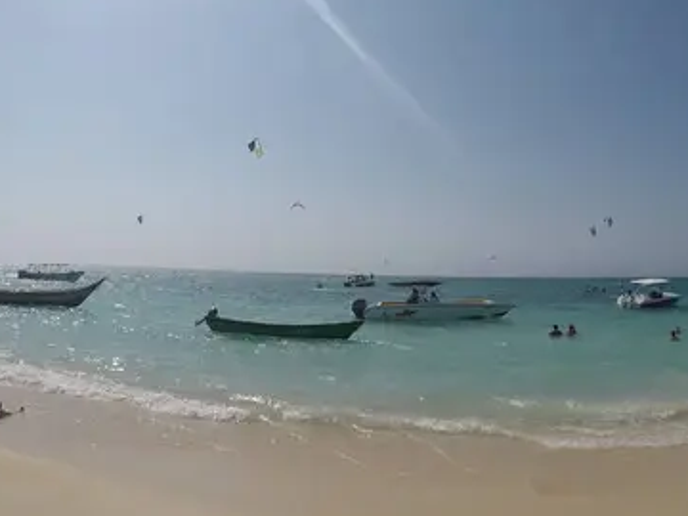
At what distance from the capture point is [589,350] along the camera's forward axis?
25307 millimetres

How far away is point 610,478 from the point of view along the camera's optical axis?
28.8 feet

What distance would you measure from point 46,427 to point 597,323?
36.1 metres

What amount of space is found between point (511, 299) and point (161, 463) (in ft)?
225

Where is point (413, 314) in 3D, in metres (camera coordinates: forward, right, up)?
(40.12, 4.76, -3.76)

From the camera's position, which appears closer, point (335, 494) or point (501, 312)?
point (335, 494)

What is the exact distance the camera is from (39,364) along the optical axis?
20.0m

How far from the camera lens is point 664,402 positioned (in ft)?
47.0

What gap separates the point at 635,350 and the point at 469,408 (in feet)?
48.1

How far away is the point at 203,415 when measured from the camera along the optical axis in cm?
1297

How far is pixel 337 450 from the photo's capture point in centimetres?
1056

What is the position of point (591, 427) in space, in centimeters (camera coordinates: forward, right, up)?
(1200, 505, -345)

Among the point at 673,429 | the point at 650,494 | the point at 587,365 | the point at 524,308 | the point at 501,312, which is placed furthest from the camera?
the point at 524,308

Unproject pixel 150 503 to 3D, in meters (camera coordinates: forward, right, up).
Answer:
(7.98, -2.38, -3.06)

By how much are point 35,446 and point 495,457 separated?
7.59m

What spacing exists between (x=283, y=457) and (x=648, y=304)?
48.3 m

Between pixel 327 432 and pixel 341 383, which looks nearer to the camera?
pixel 327 432

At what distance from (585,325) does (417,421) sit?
2967 cm

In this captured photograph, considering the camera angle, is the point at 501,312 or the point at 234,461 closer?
the point at 234,461

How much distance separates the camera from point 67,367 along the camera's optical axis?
19.2m

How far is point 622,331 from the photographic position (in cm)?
3404

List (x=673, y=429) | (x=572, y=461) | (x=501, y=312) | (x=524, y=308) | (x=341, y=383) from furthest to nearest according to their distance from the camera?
(x=524, y=308) > (x=501, y=312) > (x=341, y=383) > (x=673, y=429) > (x=572, y=461)

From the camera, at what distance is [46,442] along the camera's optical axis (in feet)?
35.7
